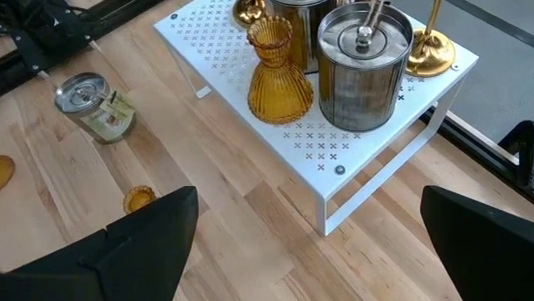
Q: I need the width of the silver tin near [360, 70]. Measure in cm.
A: approximately 6.6 cm
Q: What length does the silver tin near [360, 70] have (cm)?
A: approximately 11.1 cm
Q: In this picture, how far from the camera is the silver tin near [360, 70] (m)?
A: approximately 0.242 m
